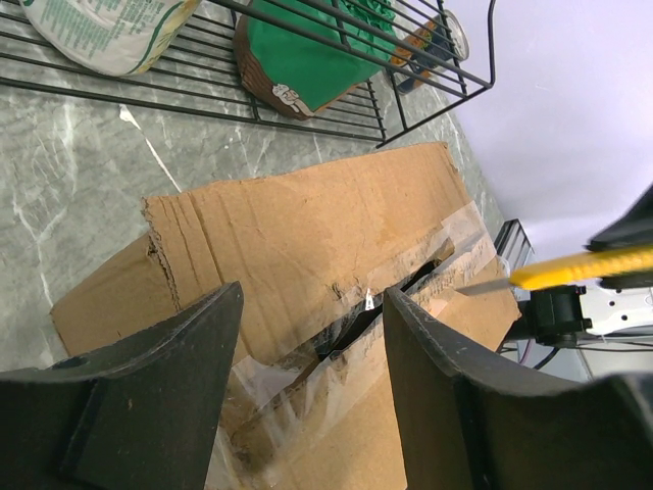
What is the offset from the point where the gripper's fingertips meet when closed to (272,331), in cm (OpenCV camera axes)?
(-1.4, 1.5, 0.7)

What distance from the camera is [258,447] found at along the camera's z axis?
0.460 ft

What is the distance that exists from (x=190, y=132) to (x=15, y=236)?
0.162m

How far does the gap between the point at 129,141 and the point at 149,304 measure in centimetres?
21.5

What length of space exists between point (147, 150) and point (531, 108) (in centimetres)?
68.3

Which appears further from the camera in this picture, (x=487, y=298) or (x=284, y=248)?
(x=487, y=298)

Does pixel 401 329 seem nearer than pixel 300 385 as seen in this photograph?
Yes

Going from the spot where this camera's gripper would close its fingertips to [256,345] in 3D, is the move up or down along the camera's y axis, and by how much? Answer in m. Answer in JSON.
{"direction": "down", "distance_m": 0.019}

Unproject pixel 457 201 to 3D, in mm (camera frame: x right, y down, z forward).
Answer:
(97, -34, 292)

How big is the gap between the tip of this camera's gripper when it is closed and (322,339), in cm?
3.3

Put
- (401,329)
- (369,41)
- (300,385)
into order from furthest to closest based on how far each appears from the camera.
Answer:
(369,41) > (300,385) > (401,329)

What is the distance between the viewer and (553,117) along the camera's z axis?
717 mm

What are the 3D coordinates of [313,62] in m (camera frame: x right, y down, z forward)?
(-0.010, -0.164, 0.354)

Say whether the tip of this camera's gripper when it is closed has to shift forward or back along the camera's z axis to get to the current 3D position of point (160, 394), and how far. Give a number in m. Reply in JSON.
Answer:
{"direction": "back", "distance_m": 0.066}

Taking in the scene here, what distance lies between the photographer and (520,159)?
2.579ft

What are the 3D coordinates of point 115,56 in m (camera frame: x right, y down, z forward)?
(-0.149, -0.136, 0.281)

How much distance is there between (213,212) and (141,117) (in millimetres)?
228

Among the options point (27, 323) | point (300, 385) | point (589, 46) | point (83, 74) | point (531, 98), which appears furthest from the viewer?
point (531, 98)

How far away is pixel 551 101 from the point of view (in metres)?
0.705

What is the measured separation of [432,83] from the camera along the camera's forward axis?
41.4 cm

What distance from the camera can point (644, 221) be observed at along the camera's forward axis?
190 mm

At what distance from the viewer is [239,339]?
0.146 meters

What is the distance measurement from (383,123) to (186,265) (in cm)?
49.8

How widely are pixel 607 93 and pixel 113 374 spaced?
0.824 meters

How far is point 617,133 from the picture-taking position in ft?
2.225

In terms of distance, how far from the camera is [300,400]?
15.7cm
